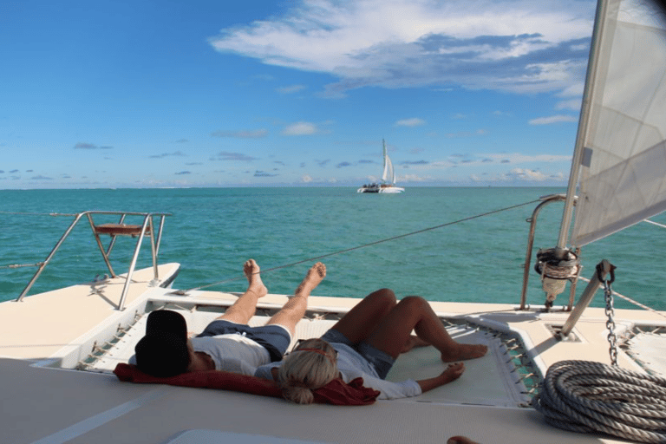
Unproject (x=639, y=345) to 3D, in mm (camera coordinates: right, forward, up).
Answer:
(1615, 2713, -651)

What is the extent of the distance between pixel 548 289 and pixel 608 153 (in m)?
0.87

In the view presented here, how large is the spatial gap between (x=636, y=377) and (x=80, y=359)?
7.97 ft

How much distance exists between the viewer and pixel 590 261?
11875 mm

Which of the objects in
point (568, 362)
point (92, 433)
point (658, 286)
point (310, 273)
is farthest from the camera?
point (658, 286)

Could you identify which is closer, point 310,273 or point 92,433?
point 92,433

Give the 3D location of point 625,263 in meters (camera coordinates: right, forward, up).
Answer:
(6.55, 11.52, -0.92)

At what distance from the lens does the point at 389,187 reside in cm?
6141

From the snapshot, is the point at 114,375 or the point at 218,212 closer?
the point at 114,375

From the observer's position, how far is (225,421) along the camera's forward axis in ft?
4.57

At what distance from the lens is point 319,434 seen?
1325 mm

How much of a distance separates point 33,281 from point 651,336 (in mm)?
3748

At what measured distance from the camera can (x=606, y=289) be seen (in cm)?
201

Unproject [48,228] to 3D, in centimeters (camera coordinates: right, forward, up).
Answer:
(-937, 1698, -21)

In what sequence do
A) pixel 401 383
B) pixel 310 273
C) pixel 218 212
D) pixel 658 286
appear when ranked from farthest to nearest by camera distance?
pixel 218 212, pixel 658 286, pixel 310 273, pixel 401 383

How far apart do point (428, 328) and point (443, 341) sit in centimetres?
12

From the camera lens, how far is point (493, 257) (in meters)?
12.2

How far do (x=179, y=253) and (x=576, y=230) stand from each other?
35.5 feet

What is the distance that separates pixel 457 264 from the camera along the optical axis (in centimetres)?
1141

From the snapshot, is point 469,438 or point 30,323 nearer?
point 469,438

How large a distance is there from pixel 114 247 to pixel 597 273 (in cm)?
1284

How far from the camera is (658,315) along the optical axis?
307 centimetres

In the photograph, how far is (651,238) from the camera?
50.4ft
